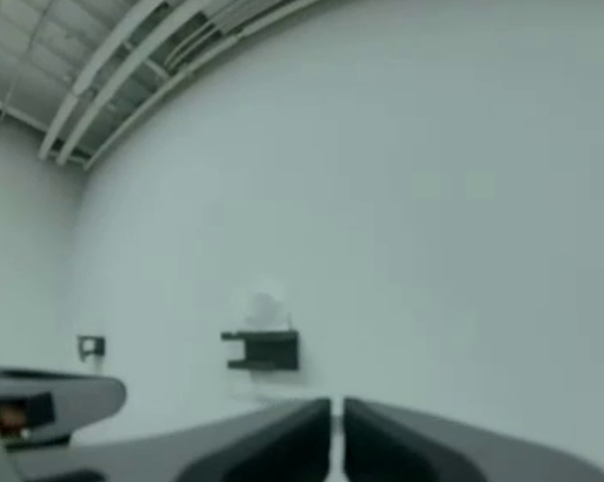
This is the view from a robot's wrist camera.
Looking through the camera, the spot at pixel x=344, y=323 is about 54 centimeters away.
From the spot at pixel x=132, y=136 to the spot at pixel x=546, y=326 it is 241 centimeters.
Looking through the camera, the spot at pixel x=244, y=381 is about 63 centimeters away.
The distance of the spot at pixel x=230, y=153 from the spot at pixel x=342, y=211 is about 55 centimeters.
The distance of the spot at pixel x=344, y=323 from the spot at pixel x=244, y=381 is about 33 centimeters.
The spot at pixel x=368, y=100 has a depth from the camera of 71 centimeters.
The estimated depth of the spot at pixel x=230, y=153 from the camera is 96 centimeters.
